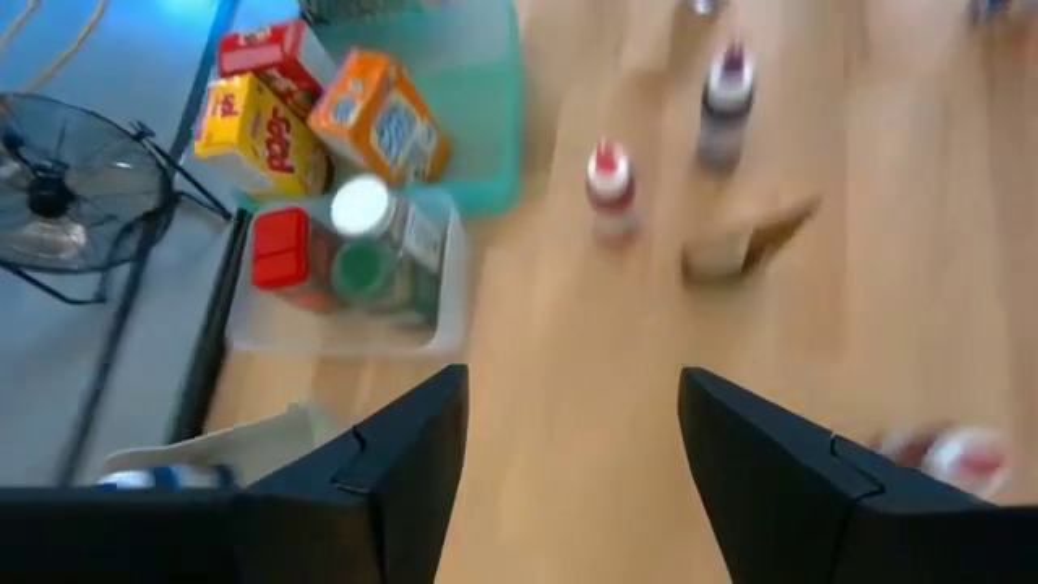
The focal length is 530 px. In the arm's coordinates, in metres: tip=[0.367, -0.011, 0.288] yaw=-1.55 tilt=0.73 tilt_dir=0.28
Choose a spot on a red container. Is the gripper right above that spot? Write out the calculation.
Red container: at (294, 242)
Where the gripper would land: (631, 462)
Gap right in the picture ≈ -0.244 m
Gap up in the picture ≈ 0.162 m
Picture right, in the arm's axes = (cos(yaw), sin(yaw)) = (cos(-1.55), sin(-1.55)) = (0.021, -1.000)
Picture up, in the arm's axes = (-sin(yaw), cos(yaw)) = (1.000, 0.021)
Move = gap right × picture right + gap up × picture up = -0.244 × (0.021, -1.000) + 0.162 × (1.000, 0.021) = (0.157, 0.247) m
Goal = tip + move = (0.367, -0.011) + (0.157, 0.247) = (0.524, 0.236) m
Length of the move = √(0.157² + 0.247²) = 0.293 m
Lined up (within 0.02 m)? 0.293 ≥ 0.02, so no
